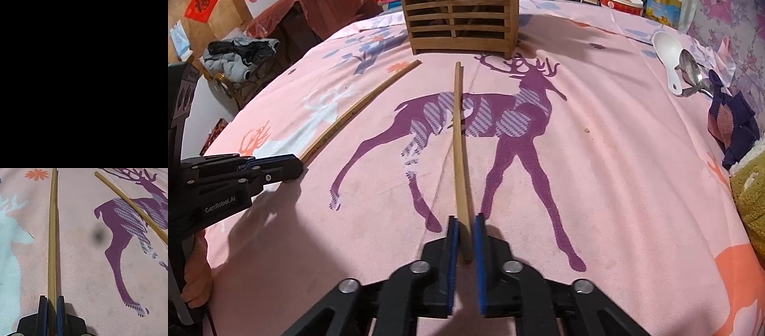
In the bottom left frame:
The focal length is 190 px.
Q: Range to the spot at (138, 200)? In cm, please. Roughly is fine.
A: The depth is 24 cm.
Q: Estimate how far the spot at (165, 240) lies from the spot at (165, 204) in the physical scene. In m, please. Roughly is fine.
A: Just about 0.08 m.
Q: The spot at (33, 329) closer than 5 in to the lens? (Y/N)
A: Y
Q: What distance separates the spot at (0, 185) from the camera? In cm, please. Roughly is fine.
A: The camera is 19 cm from the spot at (0, 185).
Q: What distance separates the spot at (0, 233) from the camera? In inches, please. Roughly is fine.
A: The camera is 6 in from the spot at (0, 233).
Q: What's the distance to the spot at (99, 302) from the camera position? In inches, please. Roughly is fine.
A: Close to 5 in.
